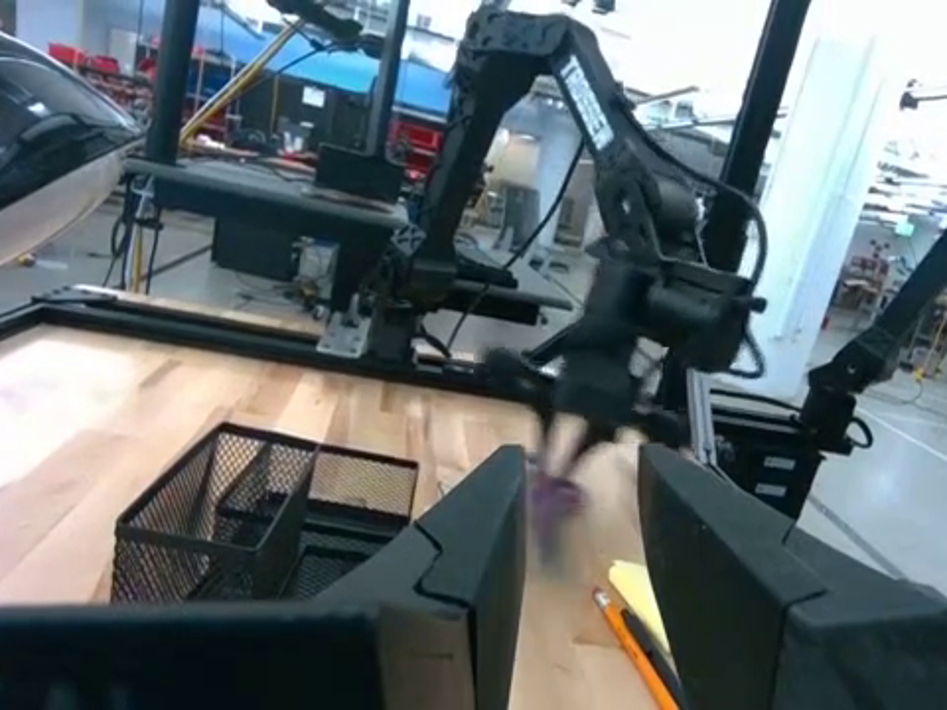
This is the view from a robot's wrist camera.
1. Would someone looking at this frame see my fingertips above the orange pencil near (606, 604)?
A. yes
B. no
A
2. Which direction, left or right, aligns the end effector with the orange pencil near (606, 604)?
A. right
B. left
A
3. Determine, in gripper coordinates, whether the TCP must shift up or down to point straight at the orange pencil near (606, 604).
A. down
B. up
A
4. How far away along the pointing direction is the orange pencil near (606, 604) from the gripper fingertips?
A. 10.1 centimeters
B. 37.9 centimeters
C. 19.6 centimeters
C
